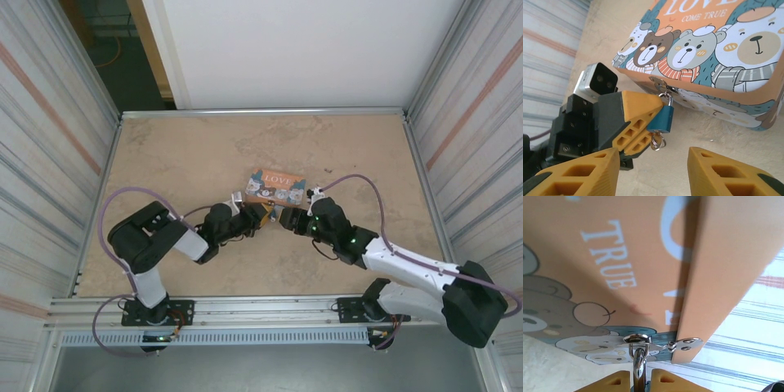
What distance is there between the striped wall located at <771, 337> and the surface at <725, 388> in centimetres? Reply in plain English.
Answer:
roughly 20.6 cm
What's the depth to the striped wall located at <771, 337> in centimetres? Reply in plain English.
Answer:
66.4 cm or so.
How far does the surface at <759, 317> lie from the point of view of this shot in centimetres? Reply in plain English.
Answer:
Roughly 67.7 cm from the viewpoint.
